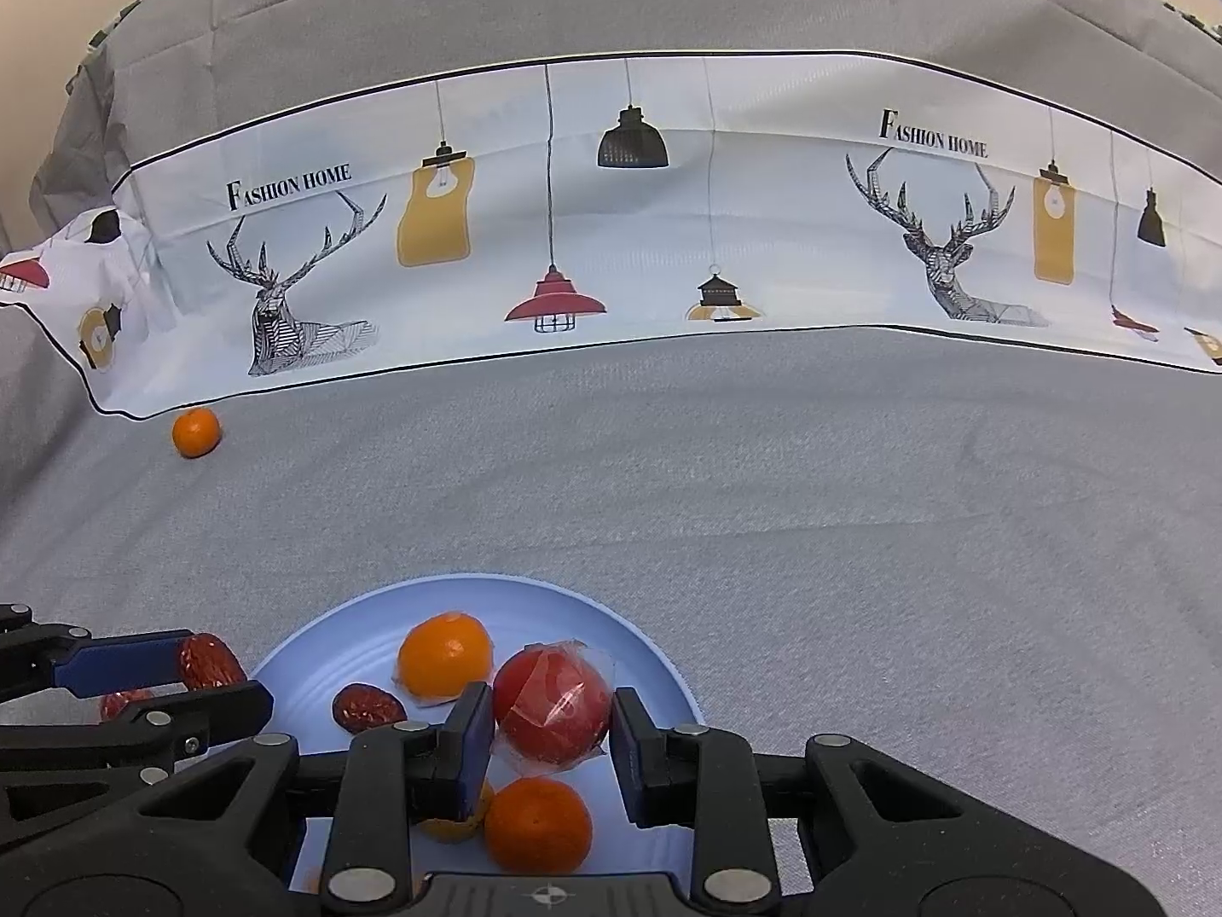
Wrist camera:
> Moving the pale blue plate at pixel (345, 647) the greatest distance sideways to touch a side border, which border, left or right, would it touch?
Right
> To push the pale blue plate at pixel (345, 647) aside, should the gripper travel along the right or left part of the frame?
Left
